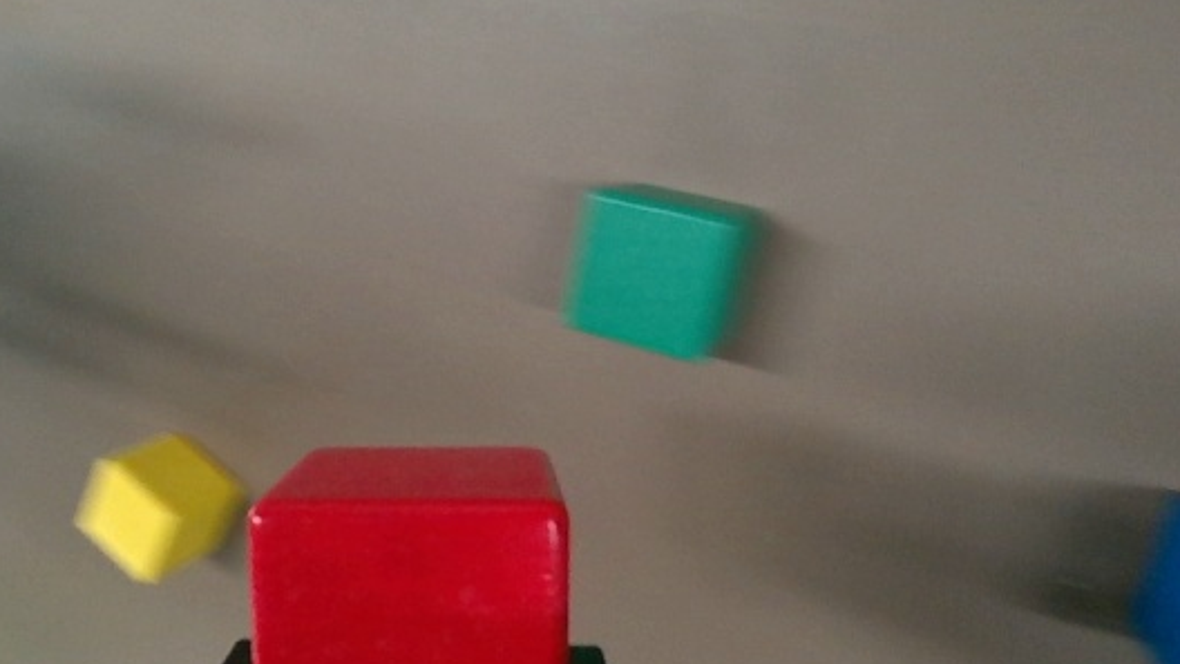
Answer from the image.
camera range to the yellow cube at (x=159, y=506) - 42.2 cm
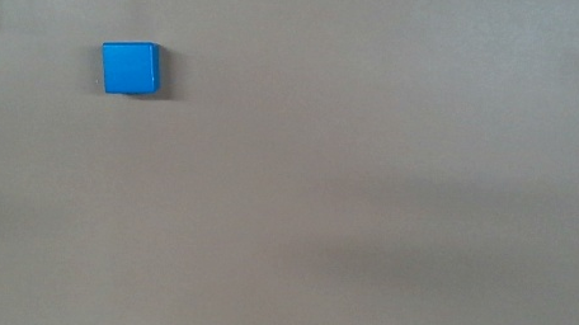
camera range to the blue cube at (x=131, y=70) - 49.2 cm
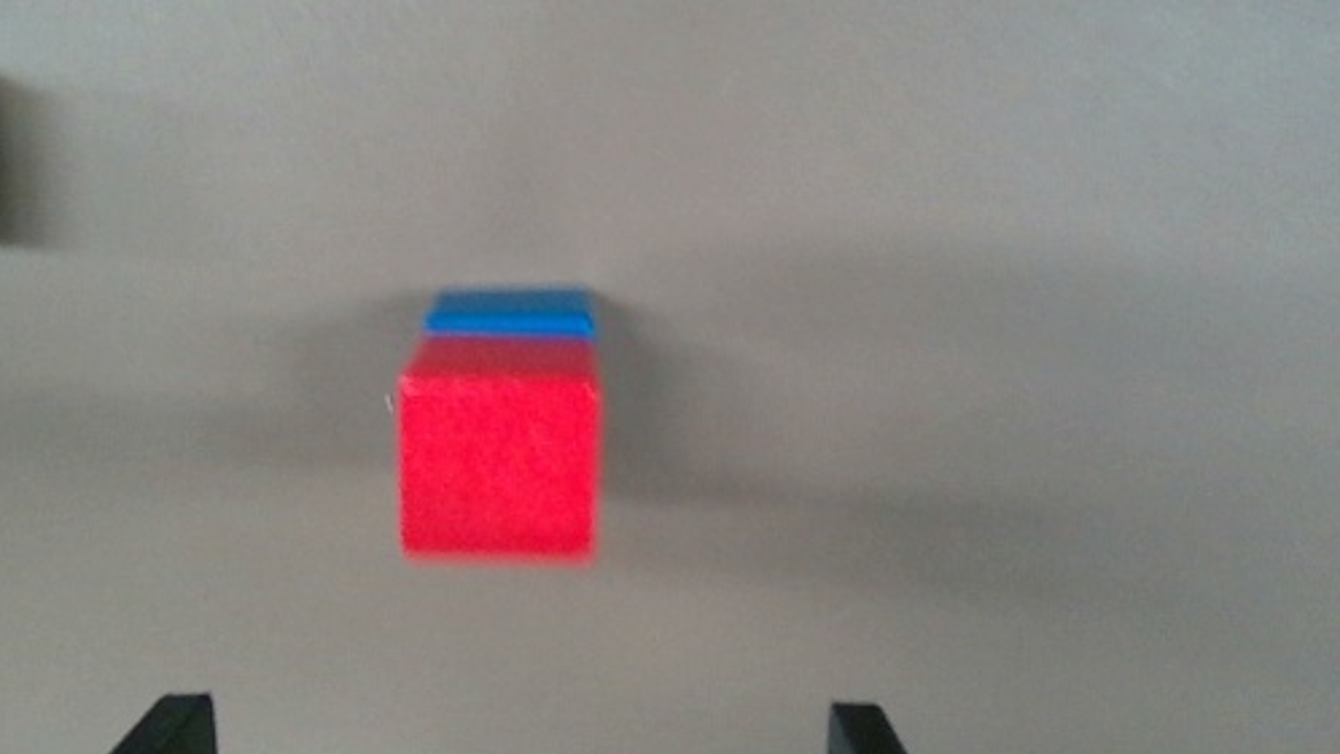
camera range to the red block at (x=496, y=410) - 25.7 cm
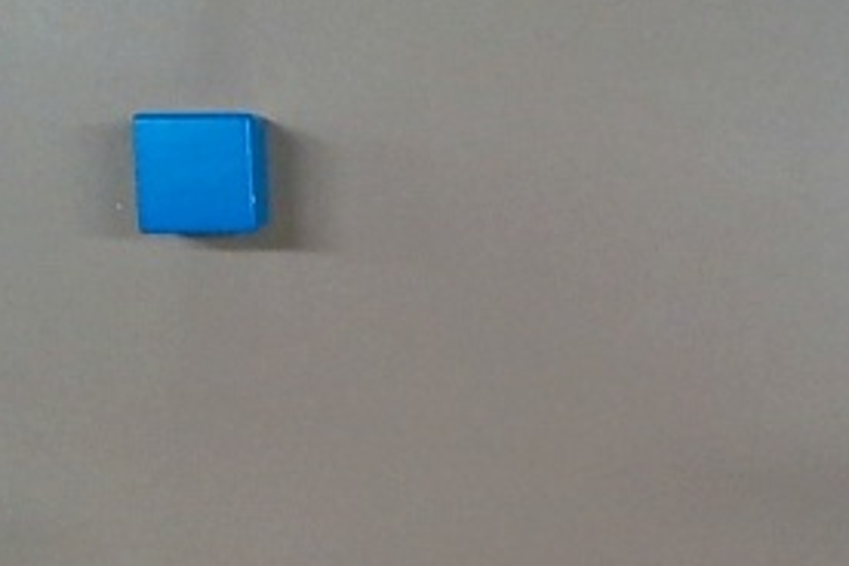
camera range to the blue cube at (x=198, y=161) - 50.0 cm
